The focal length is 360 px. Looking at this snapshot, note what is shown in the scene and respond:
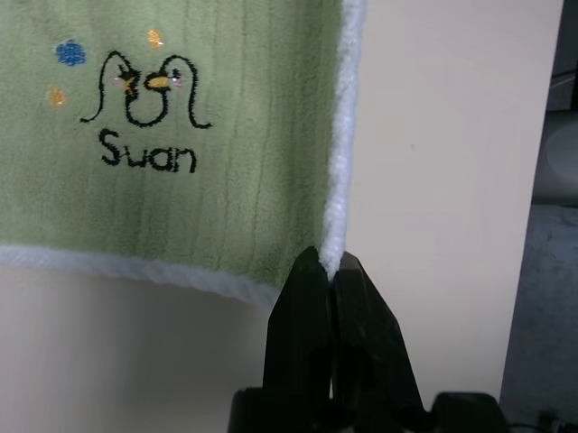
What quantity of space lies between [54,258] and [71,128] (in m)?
0.051

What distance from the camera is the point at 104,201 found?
0.138m

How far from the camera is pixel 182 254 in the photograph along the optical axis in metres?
0.141

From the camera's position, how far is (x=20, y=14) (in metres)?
0.131

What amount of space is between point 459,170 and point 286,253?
0.112 metres

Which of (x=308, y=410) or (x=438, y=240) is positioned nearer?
(x=308, y=410)

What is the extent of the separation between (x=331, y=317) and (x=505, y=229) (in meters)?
0.156

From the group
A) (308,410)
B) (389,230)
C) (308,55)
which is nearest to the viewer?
(308,410)

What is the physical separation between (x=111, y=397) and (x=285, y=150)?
0.143 metres

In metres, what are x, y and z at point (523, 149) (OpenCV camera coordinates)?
(0.128, -0.040, 0.195)

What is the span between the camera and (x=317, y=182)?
0.409 feet

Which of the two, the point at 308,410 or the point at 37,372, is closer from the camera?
the point at 308,410

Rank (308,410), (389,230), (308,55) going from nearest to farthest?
(308,410), (308,55), (389,230)

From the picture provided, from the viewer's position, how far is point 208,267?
141 mm

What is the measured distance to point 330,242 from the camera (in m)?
0.104

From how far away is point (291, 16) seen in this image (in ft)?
0.439

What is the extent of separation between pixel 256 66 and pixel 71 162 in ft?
0.261

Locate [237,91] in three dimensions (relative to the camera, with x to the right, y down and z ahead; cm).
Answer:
(-2.0, -5.0, 13.6)

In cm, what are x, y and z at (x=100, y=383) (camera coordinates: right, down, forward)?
(-9.0, 7.7, 16.8)

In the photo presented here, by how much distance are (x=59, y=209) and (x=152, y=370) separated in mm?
87

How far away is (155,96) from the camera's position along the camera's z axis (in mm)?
135

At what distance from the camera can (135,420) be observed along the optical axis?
17.2cm

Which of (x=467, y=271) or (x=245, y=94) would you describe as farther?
(x=467, y=271)
